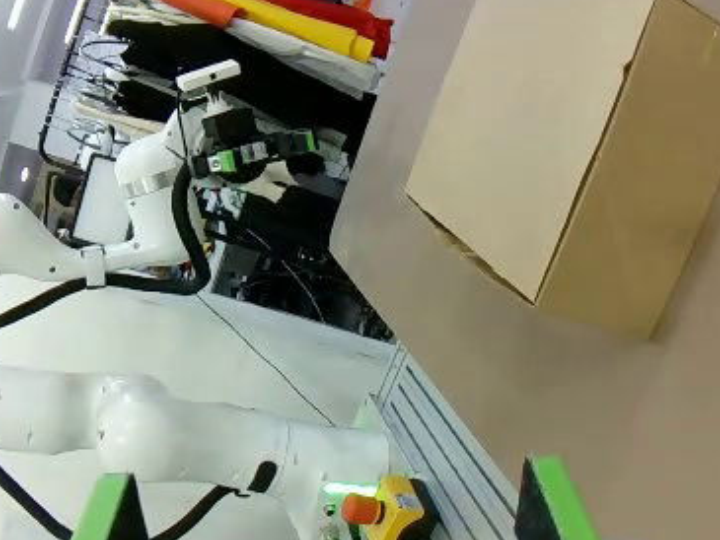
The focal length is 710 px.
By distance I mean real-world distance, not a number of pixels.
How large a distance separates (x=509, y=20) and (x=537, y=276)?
0.209 meters

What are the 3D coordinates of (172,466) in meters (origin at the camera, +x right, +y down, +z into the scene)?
(-0.221, 0.234, 0.811)

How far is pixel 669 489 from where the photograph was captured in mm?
338

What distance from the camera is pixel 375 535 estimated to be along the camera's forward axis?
31.55 inches

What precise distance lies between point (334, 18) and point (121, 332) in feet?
3.378

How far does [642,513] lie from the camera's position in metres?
0.350

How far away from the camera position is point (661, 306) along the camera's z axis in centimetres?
37.7

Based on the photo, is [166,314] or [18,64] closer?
[166,314]

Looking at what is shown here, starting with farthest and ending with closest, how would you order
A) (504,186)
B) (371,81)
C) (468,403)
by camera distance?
(371,81) > (468,403) > (504,186)

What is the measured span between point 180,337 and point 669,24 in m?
1.682

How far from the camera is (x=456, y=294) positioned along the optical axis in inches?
25.00

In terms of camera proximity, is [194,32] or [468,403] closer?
[468,403]

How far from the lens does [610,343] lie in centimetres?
42.0

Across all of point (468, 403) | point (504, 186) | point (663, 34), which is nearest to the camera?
point (663, 34)

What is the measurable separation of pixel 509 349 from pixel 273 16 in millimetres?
1550

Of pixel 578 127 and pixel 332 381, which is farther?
pixel 332 381

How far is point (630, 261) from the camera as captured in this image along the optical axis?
36.2 centimetres

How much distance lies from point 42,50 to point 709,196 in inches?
247.46

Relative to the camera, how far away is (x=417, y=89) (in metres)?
0.866

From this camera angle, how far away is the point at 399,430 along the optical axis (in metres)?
0.958

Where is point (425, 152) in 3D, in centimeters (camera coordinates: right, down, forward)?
(5.2, -9.2, 55.6)

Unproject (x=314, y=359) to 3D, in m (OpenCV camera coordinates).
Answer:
(-0.130, 0.259, 2.050)

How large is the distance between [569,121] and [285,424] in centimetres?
65.0
